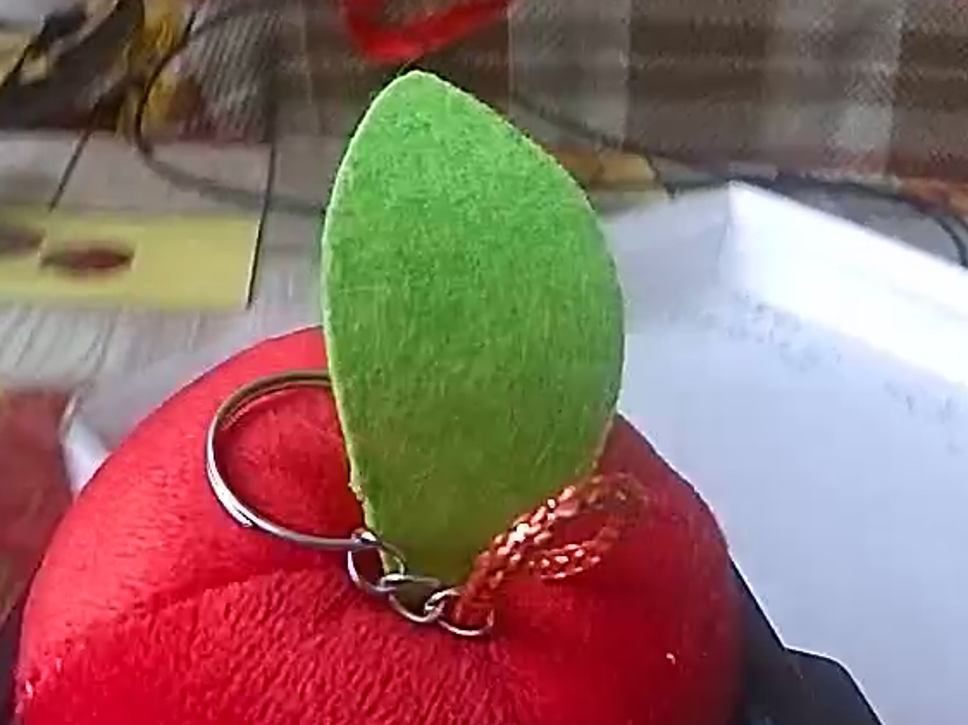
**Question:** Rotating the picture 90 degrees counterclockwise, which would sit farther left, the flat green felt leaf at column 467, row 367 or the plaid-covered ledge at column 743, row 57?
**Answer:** the plaid-covered ledge

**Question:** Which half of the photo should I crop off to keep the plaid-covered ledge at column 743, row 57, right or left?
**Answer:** left

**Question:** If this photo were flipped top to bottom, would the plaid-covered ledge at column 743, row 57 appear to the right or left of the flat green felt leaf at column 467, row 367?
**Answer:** right

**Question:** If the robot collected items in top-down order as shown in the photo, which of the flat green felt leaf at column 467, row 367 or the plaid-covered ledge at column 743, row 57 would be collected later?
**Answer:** the flat green felt leaf

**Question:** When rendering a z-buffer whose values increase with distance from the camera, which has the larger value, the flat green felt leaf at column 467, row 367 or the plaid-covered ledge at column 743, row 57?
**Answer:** the plaid-covered ledge

